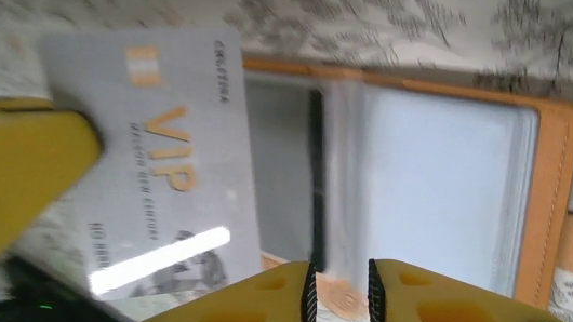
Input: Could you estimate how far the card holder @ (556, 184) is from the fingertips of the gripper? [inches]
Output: Around 3.2 inches, I'd say.
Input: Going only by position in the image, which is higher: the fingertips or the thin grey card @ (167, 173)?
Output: The thin grey card @ (167, 173) is higher in the image.
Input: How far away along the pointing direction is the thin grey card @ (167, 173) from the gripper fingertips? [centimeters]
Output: Approximately 3.8 centimeters.
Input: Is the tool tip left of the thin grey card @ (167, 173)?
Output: nope
